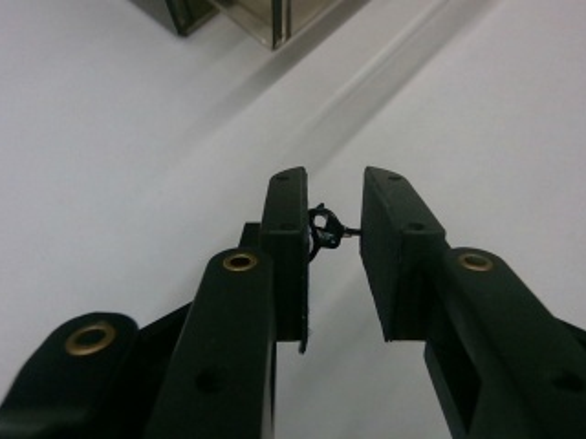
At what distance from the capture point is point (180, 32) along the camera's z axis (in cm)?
18.6

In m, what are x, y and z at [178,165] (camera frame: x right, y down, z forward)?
(-0.047, -0.022, 0.166)

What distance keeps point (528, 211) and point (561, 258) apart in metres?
0.021

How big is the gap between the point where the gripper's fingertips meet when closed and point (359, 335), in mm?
46

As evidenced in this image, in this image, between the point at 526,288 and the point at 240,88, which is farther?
the point at 240,88

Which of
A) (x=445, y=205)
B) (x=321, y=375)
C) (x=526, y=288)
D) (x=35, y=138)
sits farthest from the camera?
(x=35, y=138)

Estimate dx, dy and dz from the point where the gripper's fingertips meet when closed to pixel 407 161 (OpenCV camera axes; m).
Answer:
(0.033, -0.026, 0.050)

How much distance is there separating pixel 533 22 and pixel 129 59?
0.639 ft

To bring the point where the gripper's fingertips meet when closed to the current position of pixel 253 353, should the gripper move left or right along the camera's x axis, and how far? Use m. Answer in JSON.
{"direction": "left", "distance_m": 0.020}

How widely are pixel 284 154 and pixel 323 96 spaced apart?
0.112 feet

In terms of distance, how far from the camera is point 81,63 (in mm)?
188

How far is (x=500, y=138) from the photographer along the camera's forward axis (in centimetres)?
16.4

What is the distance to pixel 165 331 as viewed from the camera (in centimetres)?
7.2

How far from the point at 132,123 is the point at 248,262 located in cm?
12.4

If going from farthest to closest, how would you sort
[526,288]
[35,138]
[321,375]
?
[35,138] → [321,375] → [526,288]

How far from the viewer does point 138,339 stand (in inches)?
2.51

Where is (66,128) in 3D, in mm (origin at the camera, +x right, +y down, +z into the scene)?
(-98, -39, 175)

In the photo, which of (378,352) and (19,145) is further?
(19,145)

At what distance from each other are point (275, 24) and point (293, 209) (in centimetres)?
7.5

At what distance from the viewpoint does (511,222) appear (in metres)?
0.149

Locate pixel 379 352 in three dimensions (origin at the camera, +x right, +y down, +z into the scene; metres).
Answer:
(0.030, 0.045, 0.134)

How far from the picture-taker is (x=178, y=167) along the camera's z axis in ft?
0.541

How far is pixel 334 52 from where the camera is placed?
18.5 cm

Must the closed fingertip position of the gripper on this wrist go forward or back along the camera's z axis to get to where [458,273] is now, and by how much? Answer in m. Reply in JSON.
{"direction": "back", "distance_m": 0.039}

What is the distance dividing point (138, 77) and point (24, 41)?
0.063 metres

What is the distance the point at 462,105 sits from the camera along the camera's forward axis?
0.171 m

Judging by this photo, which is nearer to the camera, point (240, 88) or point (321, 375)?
point (321, 375)
